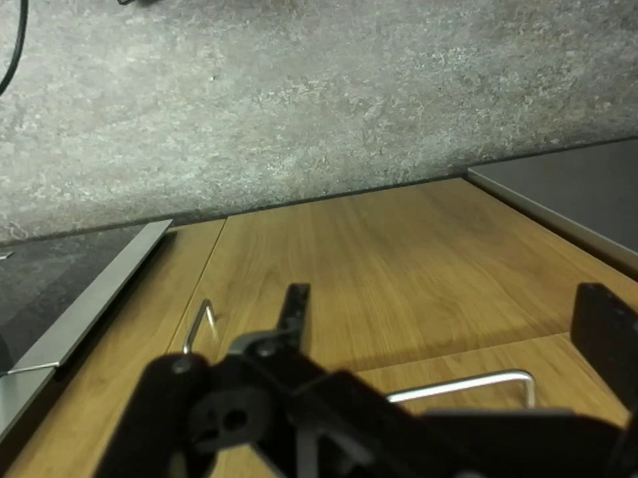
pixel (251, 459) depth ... 326 mm.
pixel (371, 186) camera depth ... 1032 mm.
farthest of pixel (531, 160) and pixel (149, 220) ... Pixel (149, 220).
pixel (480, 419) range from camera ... 94 mm.
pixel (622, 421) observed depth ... 294 mm.
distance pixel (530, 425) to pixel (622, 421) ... 263 mm.
